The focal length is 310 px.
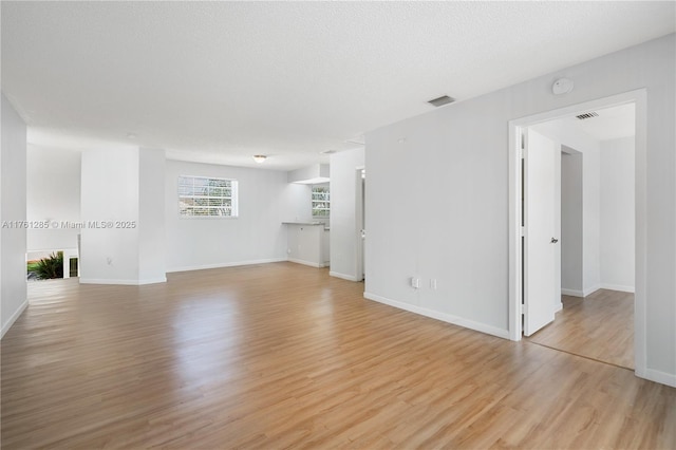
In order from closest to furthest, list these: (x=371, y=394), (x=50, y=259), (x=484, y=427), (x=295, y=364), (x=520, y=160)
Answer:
(x=484, y=427) < (x=371, y=394) < (x=295, y=364) < (x=520, y=160) < (x=50, y=259)

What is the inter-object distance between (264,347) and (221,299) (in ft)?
6.93

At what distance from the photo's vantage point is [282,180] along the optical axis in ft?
30.0

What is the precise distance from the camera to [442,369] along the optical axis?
2553 mm

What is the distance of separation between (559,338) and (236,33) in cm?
401

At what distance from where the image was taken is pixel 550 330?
3.40 metres

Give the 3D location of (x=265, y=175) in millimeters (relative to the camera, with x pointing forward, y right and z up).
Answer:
(8828, -2055, 1395)

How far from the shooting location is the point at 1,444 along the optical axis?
66.6 inches

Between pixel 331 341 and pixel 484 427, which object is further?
pixel 331 341

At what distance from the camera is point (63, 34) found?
2.17 meters

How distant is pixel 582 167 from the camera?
4750 mm

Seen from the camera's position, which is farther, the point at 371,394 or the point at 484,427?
the point at 371,394

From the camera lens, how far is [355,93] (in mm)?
3293

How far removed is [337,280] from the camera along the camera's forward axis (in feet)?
20.6

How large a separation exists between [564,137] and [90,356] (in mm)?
5950

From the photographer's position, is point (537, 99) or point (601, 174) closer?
point (537, 99)

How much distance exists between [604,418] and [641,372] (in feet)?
2.69

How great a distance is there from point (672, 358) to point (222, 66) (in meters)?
4.15

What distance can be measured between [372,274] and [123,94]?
3.80 meters

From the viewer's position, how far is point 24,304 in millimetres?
4301

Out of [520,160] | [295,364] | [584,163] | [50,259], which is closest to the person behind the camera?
[295,364]

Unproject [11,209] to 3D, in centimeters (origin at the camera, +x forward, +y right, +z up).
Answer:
(358, -377, 18)

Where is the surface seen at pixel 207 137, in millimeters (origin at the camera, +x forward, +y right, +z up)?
(5133, -2154, 1439)
